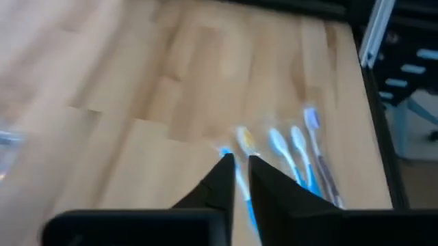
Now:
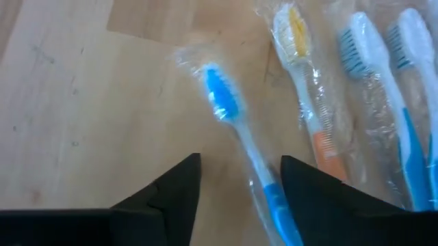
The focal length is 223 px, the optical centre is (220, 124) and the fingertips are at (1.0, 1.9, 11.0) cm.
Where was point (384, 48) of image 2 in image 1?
[285, 143]
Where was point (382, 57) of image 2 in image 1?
[285, 147]
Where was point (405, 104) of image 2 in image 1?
[296, 165]
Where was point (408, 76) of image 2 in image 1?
[297, 155]
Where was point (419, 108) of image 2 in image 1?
[302, 167]
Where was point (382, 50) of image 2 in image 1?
[285, 144]
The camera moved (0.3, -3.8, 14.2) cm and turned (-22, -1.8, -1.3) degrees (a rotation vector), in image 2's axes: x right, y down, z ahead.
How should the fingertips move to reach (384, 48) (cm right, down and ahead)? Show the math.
Same point in image 1: (285, 143)
Lens distortion: small
Corrected for the turn = (285, 143) rotated by (22, 1.8, 1.3) degrees = (296, 57)
Disparity in x = 296 - 384 = -88 px
Pixels from centre = 296 - 220 = 76 px
Depth = (focal length * move right - pixels from centre * move ahead) / disparity = (223 * 0.3 - 76 * 14.2) / (-88) = (66.9 - 1079.2) / (-88) = -1012.3 / (-88) = 11.5 cm
Right of the camera ~ 8.6 cm
Down from the camera ~ -4.0 cm
Offset = (right, down, depth) - fingertips = (8.6, -4.0, 11.5) - (1.0, 1.9, 11.0) = (7.6, -5.9, 0.5) cm
Between the fingers? no
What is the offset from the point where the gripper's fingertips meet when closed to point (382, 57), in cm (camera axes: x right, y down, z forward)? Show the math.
Same point in image 1: (285, 147)
Lens distortion: small
Corrected for the turn = (285, 147) rotated by (22, 1.8, 1.3) degrees = (296, 61)
Disparity in x = 296 - 382 = -86 px
Pixels from centre = 296 - 220 = 76 px
Depth = (focal length * move right - pixels from centre * move ahead) / disparity = (223 * 0.3 - 76 * 14.2) / (-86) = (66.9 - 1079.2) / (-86) = -1012.3 / (-86) = 11.8 cm
Right of the camera = (x - centre x) * depth / focal length = (382 - 220) * 11.8 / 223 = 8.6 cm
Down from the camera = (y - centre y) * depth / focal length = (57 - 124) * 11.8 / 223 = -3.5 cm
Offset = (right, down, depth) - fingertips = (8.6, -3.5, 11.8) - (1.0, 1.9, 11.0) = (7.6, -5.4, 0.8) cm
Between the fingers? no
